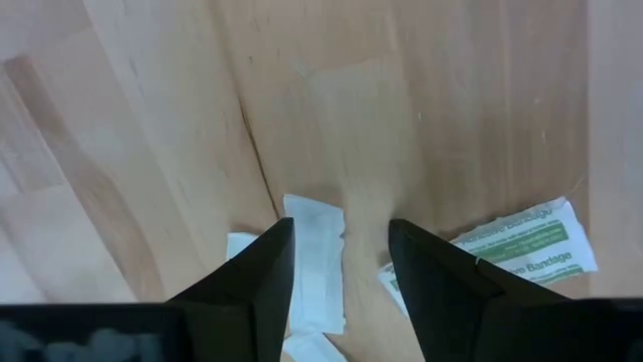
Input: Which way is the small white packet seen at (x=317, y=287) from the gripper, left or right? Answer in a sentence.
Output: Horizontally, the small white packet seen at (x=317, y=287) is offset from the gripper to the left.
